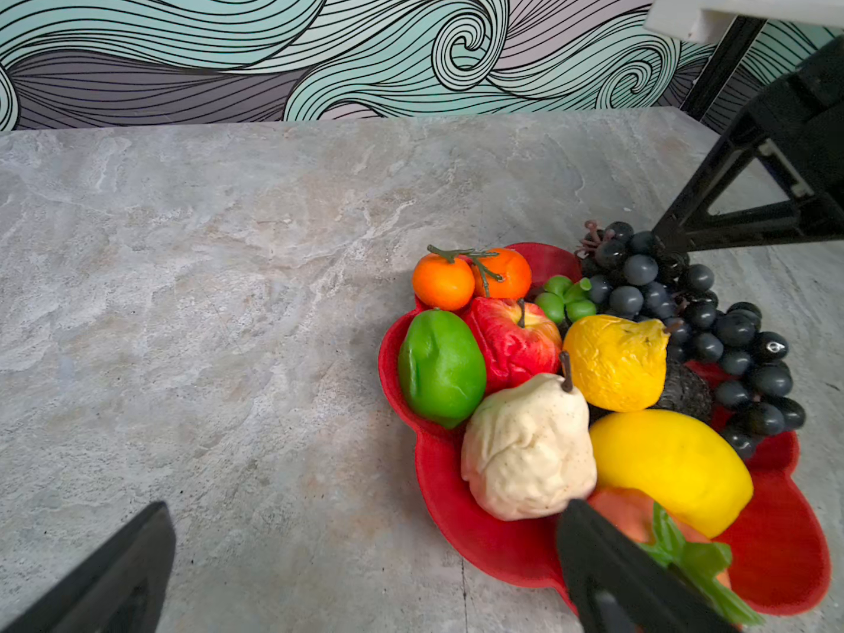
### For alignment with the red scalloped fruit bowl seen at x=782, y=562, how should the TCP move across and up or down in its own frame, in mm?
213 millimeters right / 119 millimeters down.

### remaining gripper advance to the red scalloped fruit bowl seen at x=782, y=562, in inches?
About 2.3 inches.

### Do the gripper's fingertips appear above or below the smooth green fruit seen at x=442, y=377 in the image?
Below.

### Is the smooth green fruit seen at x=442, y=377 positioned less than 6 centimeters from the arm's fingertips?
No.

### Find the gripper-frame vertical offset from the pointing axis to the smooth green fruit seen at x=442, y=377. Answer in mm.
57 millimeters down.

